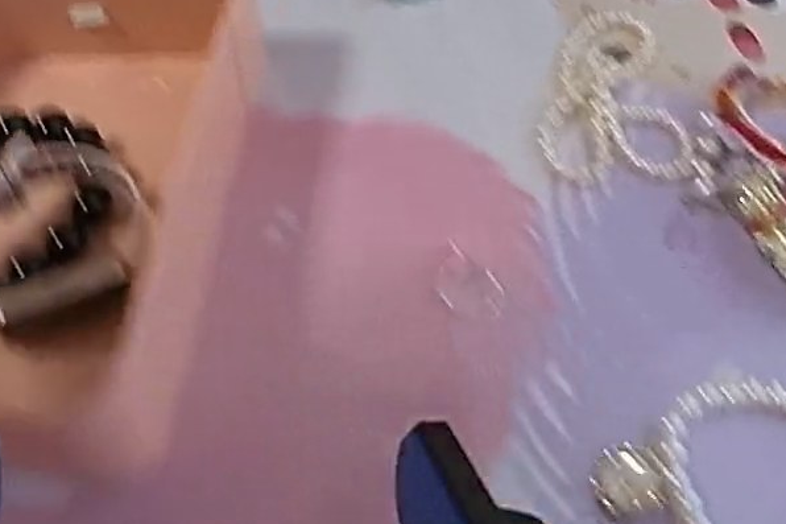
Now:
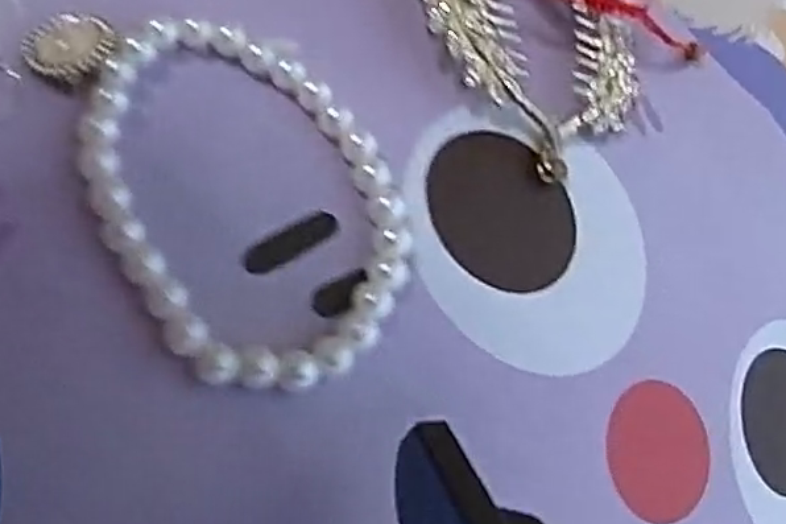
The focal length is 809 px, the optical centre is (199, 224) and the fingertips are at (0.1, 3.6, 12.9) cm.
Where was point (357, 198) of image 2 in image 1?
out of view
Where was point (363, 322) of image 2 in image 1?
out of view
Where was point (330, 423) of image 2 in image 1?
out of view
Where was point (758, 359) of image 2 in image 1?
out of view
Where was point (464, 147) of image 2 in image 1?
out of view
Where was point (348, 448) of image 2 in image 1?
out of view
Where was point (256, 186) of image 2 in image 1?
[782, 481]
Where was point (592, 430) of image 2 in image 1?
out of view
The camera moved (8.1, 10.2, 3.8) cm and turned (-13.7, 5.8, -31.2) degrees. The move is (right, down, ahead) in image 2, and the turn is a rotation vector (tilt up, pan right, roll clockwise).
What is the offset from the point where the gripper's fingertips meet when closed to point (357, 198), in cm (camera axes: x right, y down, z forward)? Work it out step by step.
Match in image 1: out of view, so can't triangulate
Depth by eye ~ 16.6 cm
Right of the camera = (x - centre x) * depth / focal length = (357 - 199) * 16.6 / 809 = 3.2 cm
Down from the camera = (y - centre y) * depth / focal length = (198 - 224) * 16.6 / 809 = -0.5 cm
Offset = (right, down, depth) - fingertips = (3.2, -0.5, 16.6) - (0.1, 3.6, 12.9) = (3.1, -4.1, 3.7) cm
Would the fingertips close on that exact spot? no
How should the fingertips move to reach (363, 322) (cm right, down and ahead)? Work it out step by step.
Match in image 1: out of view, so can't triangulate
Depth by eye ~ 15.2 cm
Right of the camera = (x - centre x) * depth / focal length = (363 - 199) * 15.2 / 809 = 3.1 cm
Down from the camera = (y - centre y) * depth / focal length = (322 - 224) * 15.2 / 809 = 1.8 cm
Offset = (right, down, depth) - fingertips = (3.1, 1.8, 15.2) - (0.1, 3.6, 12.9) = (3.0, -1.8, 2.3) cm
Would the fingertips close on that exact spot? no
